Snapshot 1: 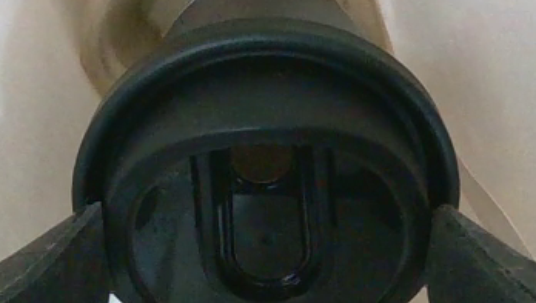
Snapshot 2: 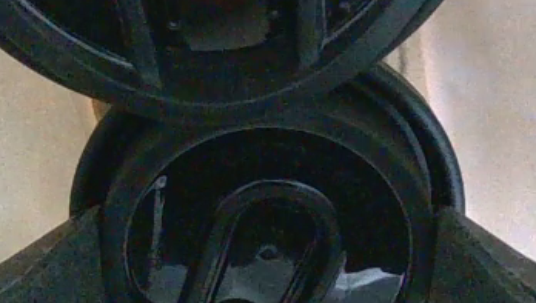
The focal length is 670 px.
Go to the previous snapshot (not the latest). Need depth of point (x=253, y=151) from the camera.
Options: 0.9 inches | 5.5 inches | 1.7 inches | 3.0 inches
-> 5.5 inches
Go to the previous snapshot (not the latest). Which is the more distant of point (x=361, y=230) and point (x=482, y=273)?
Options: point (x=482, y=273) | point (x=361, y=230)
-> point (x=361, y=230)
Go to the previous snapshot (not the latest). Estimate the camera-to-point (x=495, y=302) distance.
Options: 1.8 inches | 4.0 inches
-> 4.0 inches
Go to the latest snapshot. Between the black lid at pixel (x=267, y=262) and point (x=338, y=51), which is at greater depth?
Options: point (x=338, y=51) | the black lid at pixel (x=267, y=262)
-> the black lid at pixel (x=267, y=262)
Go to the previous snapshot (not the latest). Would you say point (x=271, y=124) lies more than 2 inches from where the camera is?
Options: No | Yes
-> Yes
